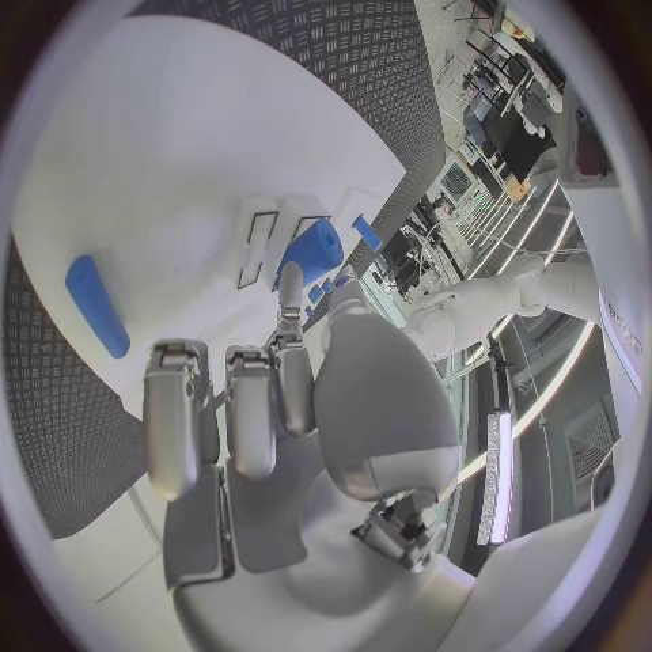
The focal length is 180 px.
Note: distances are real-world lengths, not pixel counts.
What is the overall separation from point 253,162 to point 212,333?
131 millimetres

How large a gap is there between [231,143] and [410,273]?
1.891 meters

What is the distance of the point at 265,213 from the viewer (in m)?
0.097

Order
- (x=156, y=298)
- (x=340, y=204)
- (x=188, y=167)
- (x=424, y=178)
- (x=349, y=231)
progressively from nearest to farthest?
(x=188, y=167) → (x=156, y=298) → (x=340, y=204) → (x=349, y=231) → (x=424, y=178)

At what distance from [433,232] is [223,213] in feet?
2.621

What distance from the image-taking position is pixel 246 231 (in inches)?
3.91

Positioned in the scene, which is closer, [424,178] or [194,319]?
[194,319]

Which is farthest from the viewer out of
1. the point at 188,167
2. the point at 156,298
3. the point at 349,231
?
the point at 349,231

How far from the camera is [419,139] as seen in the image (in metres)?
0.194

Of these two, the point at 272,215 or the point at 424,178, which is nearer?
the point at 272,215

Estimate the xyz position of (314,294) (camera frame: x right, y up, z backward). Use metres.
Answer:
(-0.009, 0.041, -0.304)

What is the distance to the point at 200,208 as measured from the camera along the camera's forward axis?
2.90 inches

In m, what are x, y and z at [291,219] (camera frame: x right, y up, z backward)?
(-0.019, 0.058, -0.116)

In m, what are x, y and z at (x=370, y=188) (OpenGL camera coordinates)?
(0.063, 0.136, -0.197)

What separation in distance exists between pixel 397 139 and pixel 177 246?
0.772 ft

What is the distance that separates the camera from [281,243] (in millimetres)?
130

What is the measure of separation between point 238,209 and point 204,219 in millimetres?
21

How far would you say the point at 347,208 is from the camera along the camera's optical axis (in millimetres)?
191

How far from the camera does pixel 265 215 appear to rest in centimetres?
9.8

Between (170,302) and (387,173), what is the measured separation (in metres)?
0.265

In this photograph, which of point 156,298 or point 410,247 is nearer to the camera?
point 156,298

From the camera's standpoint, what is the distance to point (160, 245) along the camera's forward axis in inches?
2.65

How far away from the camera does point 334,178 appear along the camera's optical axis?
0.454ft
